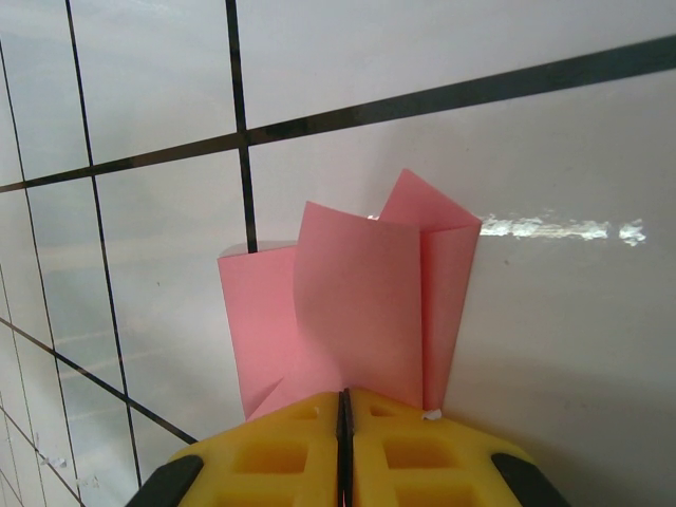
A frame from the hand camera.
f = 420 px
Which of the spot at (201, 164) or the white grid-tiled table located at (549, 127) is the shorter distance from the camera?

The white grid-tiled table located at (549, 127).

Which of the spot at (133, 450) or the spot at (589, 413) is the shorter distance from the camera?

The spot at (589, 413).

Which of the spot at (406, 231) or the spot at (639, 143) is the shorter distance from the camera?

The spot at (639, 143).

Which of the spot at (501, 258) or the spot at (238, 67) is the shorter distance from the camera?

The spot at (501, 258).

What is the direct line distance between the spot at (589, 413) and the white grid-tiled table located at (549, 127)?

4.3 centimeters.

what's the real distance the spot at (639, 143) to the spot at (501, 258)

2.4 centimeters.

What is the distance between the spot at (133, 450) and the spot at (238, 67), measured point to point?

17.5 centimeters.

